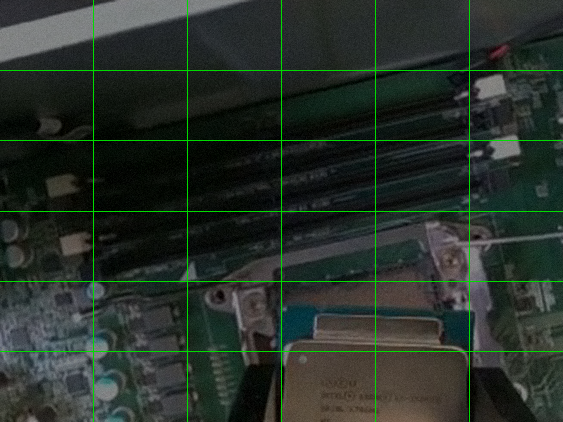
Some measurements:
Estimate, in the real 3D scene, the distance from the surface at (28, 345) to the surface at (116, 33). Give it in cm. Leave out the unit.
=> 19.3
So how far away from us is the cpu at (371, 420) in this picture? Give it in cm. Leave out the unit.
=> 14.0
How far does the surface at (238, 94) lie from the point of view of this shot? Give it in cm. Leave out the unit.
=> 22.8
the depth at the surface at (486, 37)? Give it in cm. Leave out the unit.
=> 21.7
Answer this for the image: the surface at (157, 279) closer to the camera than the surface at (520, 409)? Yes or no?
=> no
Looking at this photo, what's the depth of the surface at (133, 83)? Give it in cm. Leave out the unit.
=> 18.9
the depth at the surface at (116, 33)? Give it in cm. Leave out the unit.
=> 9.4
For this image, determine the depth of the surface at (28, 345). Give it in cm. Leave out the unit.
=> 25.7
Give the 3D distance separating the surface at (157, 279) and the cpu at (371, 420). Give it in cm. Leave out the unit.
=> 12.9
